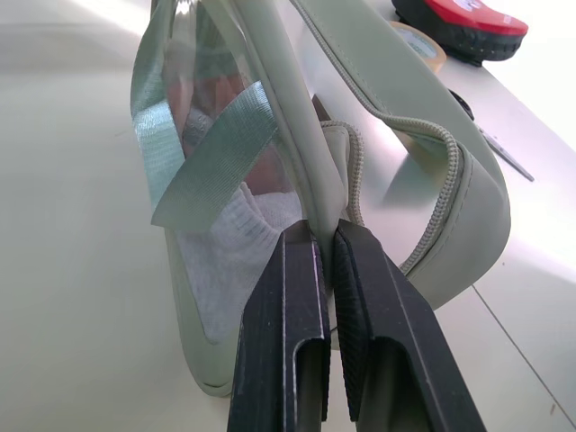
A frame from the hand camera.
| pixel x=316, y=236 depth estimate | 3.4 inches |
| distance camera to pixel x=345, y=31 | 5.0 inches |
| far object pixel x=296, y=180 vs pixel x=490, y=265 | pixel x=490, y=265 |
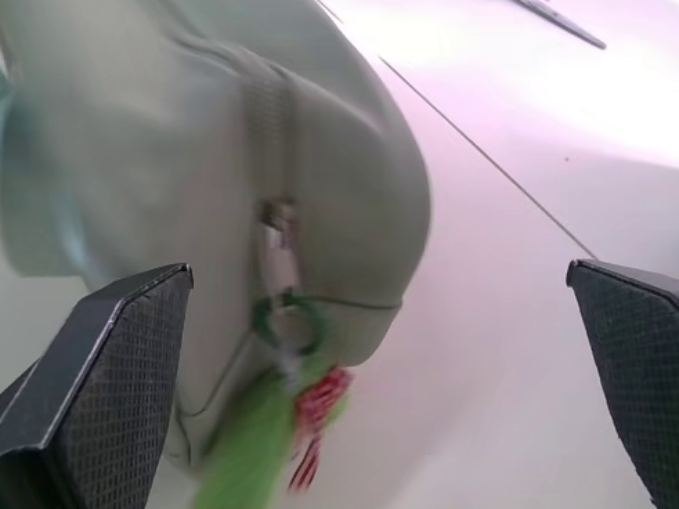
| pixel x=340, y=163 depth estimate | 4.7 inches |
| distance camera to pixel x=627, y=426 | 3.3 inches |
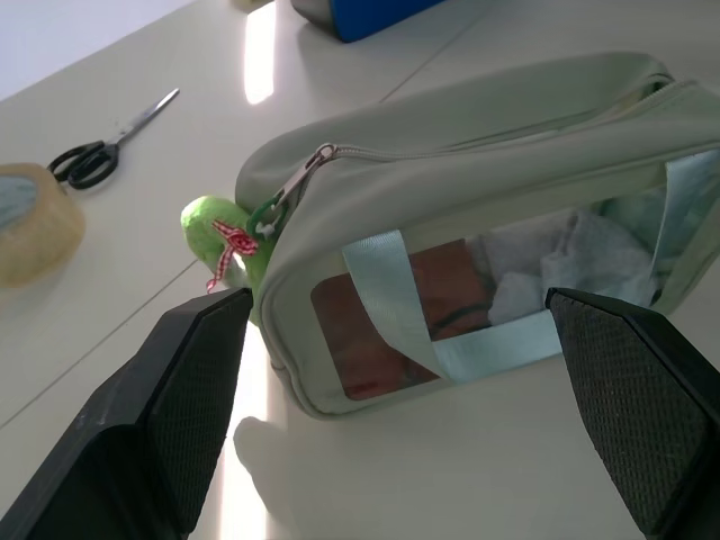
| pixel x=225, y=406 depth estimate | 3.2 inches |
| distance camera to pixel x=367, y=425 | 10.3 inches |
